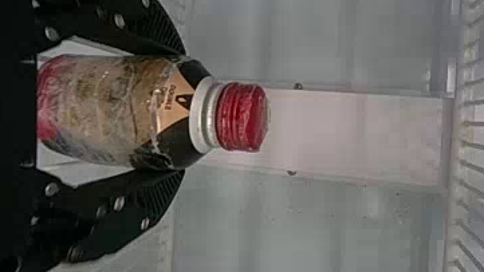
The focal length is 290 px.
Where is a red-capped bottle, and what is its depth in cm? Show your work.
Position in the image: (137, 111)
Endpoints: (152, 168), (154, 56)
Size in pixels = √((154 − 152)² + (168 − 56)²) = 112 px
Actual size ≈ 5.9 cm
Depth = focal length × actual size / size in pixels = 290 × 5.9 / 112 = 15.3 cm
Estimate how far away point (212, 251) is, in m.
0.335
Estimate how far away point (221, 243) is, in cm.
33.3
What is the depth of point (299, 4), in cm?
31.1
